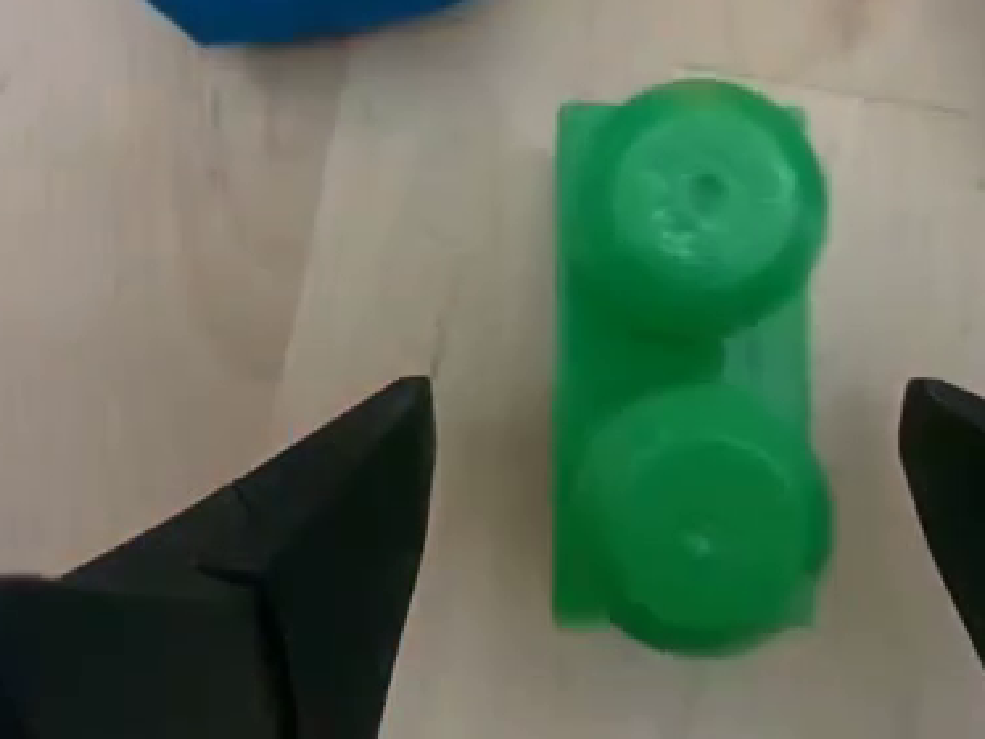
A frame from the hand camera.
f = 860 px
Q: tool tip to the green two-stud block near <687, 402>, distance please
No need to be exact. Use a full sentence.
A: The green two-stud block near <687, 402> lies roughly 1 inch from the fingertips.
